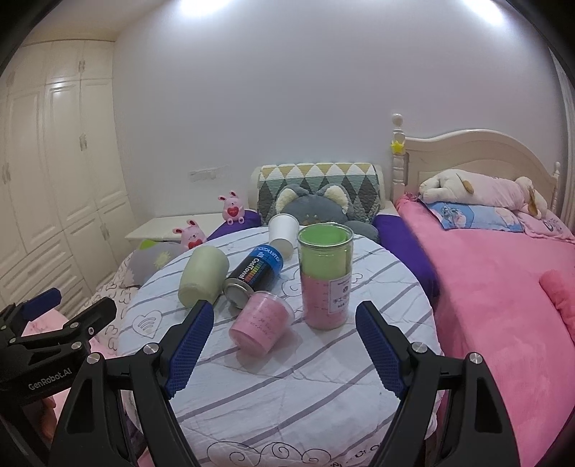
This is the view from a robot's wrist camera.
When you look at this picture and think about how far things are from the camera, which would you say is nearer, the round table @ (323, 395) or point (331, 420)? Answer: Point (331, 420) is in front.
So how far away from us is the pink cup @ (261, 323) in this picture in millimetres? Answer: Somewhere near 247 millimetres.
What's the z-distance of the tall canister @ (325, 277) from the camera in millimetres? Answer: Depth: 247 millimetres.
